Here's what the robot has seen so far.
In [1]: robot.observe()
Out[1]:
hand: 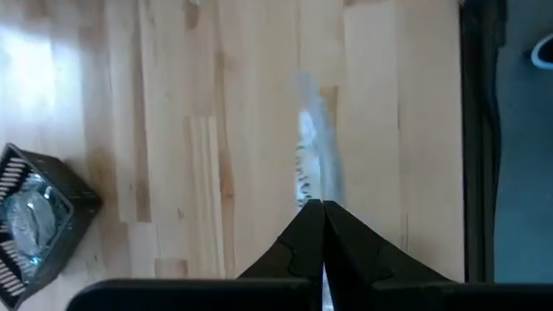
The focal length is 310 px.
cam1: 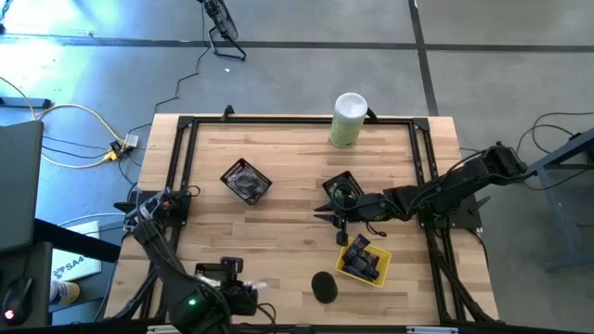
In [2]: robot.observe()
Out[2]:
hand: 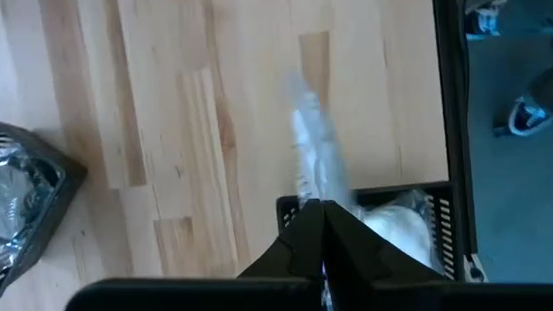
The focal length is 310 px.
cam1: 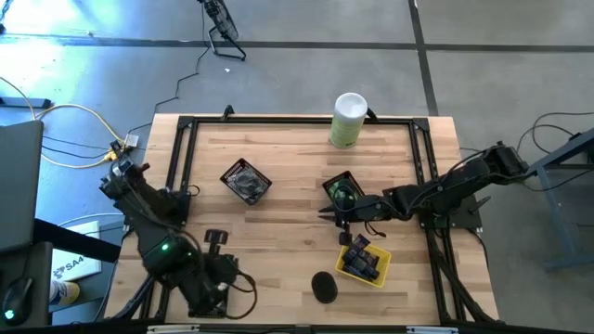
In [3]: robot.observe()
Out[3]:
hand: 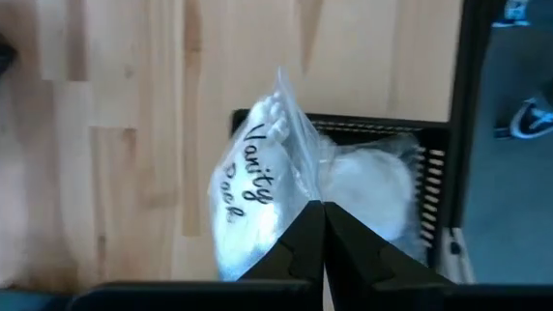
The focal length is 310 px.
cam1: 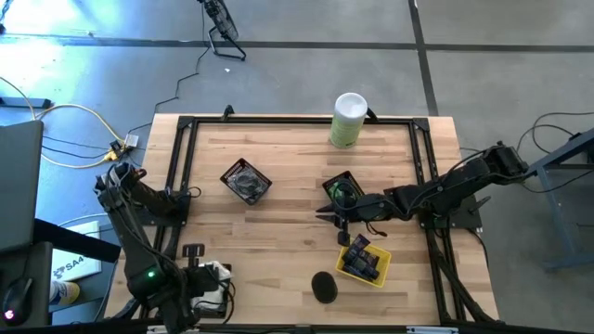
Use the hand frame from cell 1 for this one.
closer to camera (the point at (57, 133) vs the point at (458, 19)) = The point at (458, 19).
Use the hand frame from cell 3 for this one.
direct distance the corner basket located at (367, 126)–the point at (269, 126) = 9.6 centimeters.
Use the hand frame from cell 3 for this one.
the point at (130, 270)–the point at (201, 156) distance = 13.5 centimeters.
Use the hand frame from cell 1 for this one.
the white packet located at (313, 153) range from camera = 29.7 centimeters.
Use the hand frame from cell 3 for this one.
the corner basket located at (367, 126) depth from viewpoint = 22.0 centimeters.
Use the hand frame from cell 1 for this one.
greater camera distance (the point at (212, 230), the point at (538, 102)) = The point at (212, 230).
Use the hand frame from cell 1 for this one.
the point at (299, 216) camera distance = 8.9 centimeters.
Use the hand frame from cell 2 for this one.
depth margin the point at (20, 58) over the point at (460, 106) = 4.6 centimeters.
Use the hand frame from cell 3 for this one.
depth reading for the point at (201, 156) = 28.5 centimeters.
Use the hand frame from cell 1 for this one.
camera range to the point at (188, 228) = 34.1 centimeters.
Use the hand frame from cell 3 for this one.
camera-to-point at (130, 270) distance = 30.6 centimeters.
